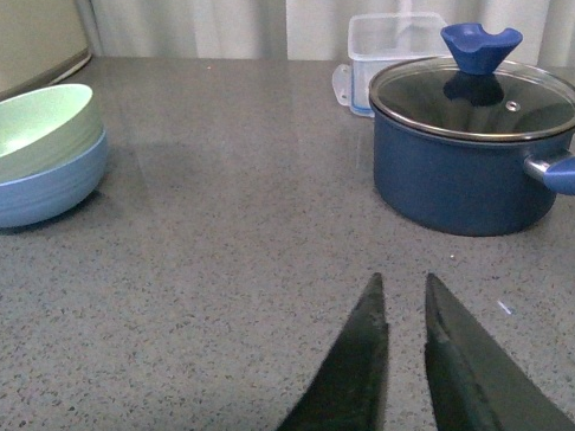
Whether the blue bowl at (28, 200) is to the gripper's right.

No.

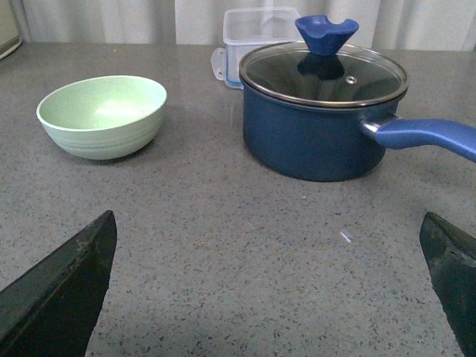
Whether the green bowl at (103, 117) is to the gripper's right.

No.

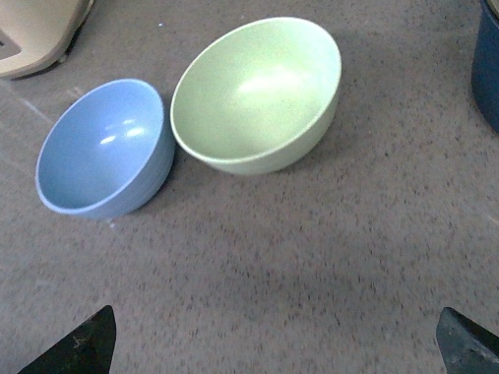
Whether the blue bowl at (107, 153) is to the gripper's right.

No.

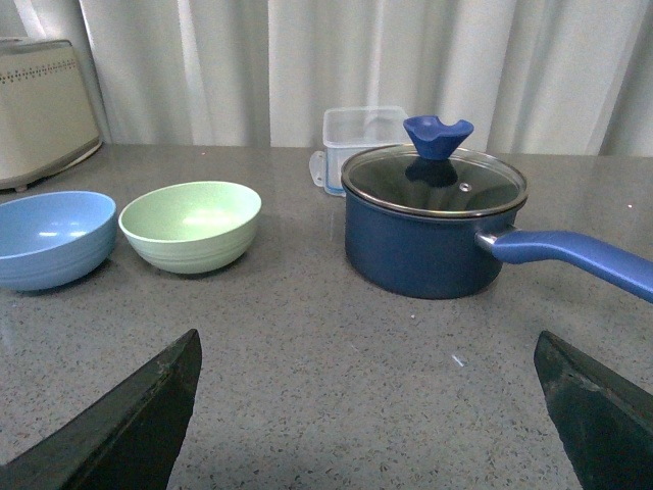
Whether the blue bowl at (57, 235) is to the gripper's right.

No.

